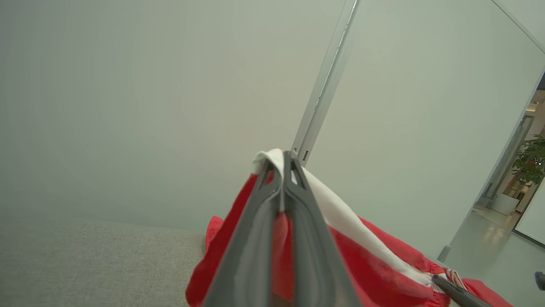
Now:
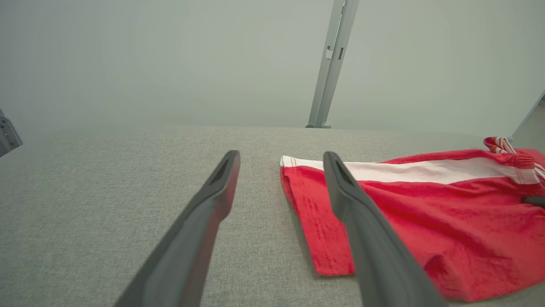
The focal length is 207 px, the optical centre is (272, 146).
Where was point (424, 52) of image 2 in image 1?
[376, 164]
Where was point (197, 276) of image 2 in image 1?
on the gripper
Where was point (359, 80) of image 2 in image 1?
[320, 181]
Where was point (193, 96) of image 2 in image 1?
[143, 172]
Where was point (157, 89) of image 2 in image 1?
[101, 159]
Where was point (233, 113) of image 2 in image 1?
[186, 197]
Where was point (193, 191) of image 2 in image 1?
out of view
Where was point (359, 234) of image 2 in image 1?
on the gripper
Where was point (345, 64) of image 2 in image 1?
[308, 165]
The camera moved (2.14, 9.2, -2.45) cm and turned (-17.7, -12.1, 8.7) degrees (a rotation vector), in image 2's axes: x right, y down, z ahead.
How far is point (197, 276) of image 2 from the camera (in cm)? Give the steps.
In image 1: it moves with the camera, so can't triangulate
Depth by eye ≈ 6.2 cm
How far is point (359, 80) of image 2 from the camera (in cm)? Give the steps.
In image 1: (320, 181)
Lens distortion: small
With the camera's turn undone = (320, 181) rotated by (17.7, 12.1, -8.7) degrees = (370, 105)
Disparity in y = 105 − 80 = 25 px
Pixels from centre = 105 − 146 = -41 px
Depth = (focal length × move down − pixels from centre × move ahead) / disparity = (207 × 9.2 − (-41) × (-2.45)) / 25 = (1904.4 − 100.45) / 25 = 1803.95 / 25 = 72.2 cm
